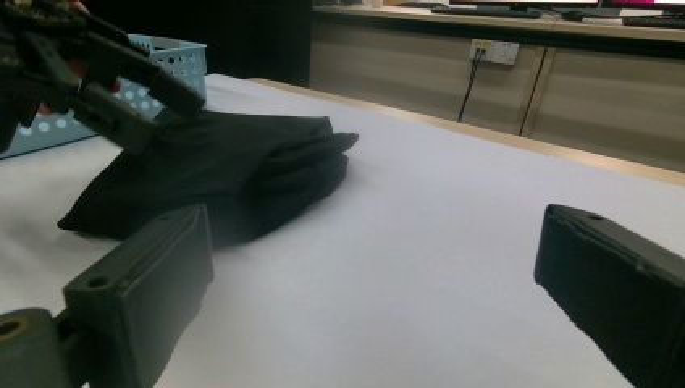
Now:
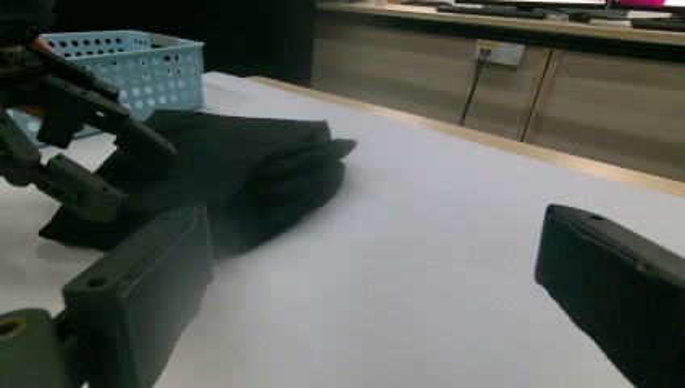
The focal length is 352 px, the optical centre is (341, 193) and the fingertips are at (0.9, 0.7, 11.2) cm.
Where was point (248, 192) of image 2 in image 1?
[257, 182]
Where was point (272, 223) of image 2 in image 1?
[279, 212]
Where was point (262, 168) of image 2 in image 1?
[270, 159]
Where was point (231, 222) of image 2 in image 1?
[241, 209]
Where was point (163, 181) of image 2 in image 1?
[174, 172]
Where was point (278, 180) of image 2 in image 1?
[285, 170]
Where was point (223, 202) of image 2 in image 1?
[234, 191]
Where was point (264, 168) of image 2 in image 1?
[272, 160]
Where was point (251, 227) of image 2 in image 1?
[260, 214]
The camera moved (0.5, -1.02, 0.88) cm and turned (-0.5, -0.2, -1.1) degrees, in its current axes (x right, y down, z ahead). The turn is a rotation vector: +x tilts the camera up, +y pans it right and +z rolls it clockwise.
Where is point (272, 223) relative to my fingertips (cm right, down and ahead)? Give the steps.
In image 1: (279, 212)
Lens distortion: small
Without the rotation = (279, 212) rotated by (0.5, 0.2, 1.1) degrees = (280, 208)
Shift in y = 208 − 223 = -15 px
Pixels from centre = 208 − 193 = 15 px
Depth = (focal length × move down − pixels from centre × move ahead) ÷ shift = (352 × (-1.02) − 15 × 0.88) ÷ (-15) = (-359.04 − 13.2) ÷ (-15) = -372.24 ÷ (-15) = 24.8 cm
Right of the camera = (x − centre x) × depth ÷ focal length = (272 − 341) × 24.8 ÷ 352 = -4.9 cm
Down from the camera = (y − centre y) × depth ÷ focal length = (223 − 193) × 24.8 ÷ 352 = 2.1 cm
From the fingertips = (right, down, depth) − fingertips = (-4.9, 2.1, 24.8) − (0.9, 0.7, 11.2) = (-5.8, 1.4, 13.6) cm
Between the fingers? no
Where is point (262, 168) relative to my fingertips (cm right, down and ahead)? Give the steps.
In image 1: (270, 159)
Lens distortion: small, but there's too little parallax to triangulate reliably
Depth by eye ≈ 26.2 cm
Right of the camera = (x − centre x) × depth ÷ focal length = (262 − 341) × 26.2 ÷ 352 = -5.9 cm
Down from the camera = (y − centre y) × depth ÷ focal length = (168 − 193) × 26.2 ÷ 352 = -1.9 cm
From the fingertips = (right, down, depth) − fingertips = (-5.9, -1.9, 26.2) − (0.9, 0.7, 11.2) = (-6.8, -2.6, 15.0) cm
Between the fingers? no
